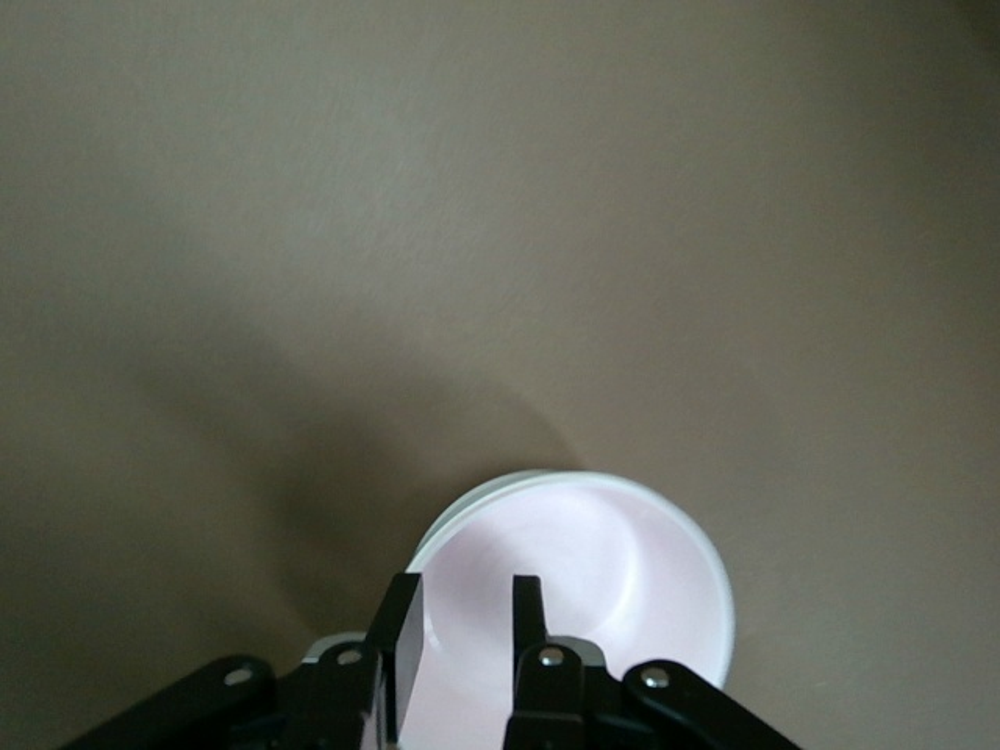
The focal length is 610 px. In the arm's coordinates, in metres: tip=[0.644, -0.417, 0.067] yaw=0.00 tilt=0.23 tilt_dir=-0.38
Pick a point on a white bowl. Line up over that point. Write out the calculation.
White bowl: at (633, 577)
Where the gripper would land: (445, 537)
Offset right in the image ≈ 0.075 m
Offset up in the image ≈ -0.029 m
Image right, in the arm's axes = (cos(yaw), sin(yaw)) = (cos(0.00), sin(0.00)) = (1.000, 0.000)
Image up, in the arm's axes = (-sin(yaw), cos(yaw)) = (0.000, 1.000)
Move = offset right × image right + offset up × image up = 0.075 × (1.000, 0.000) + (-0.029) × (0.000, 1.000) = (0.075, -0.029) m
Target = tip + move = (0.644, -0.417) + (0.075, -0.029) = (0.719, -0.446) m
Distance to move = √(0.075² + (-0.029)²) = 0.080 m
Lined up before the move (within 0.02 m)? 0.080 ≥ 0.02, so no
